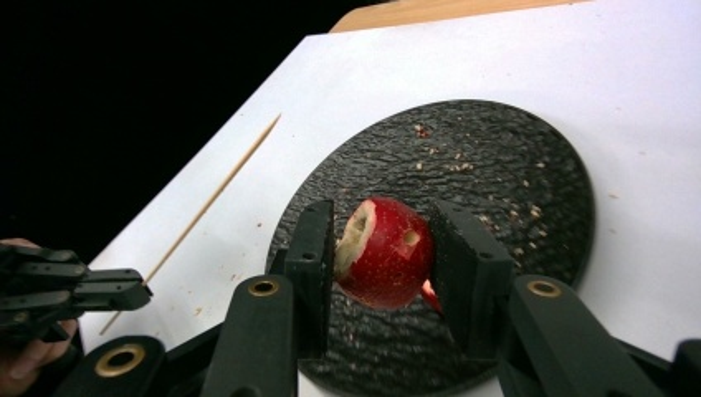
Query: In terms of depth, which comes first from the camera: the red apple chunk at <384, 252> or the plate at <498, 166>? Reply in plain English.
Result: Going with the red apple chunk.
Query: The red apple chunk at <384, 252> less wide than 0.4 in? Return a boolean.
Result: false
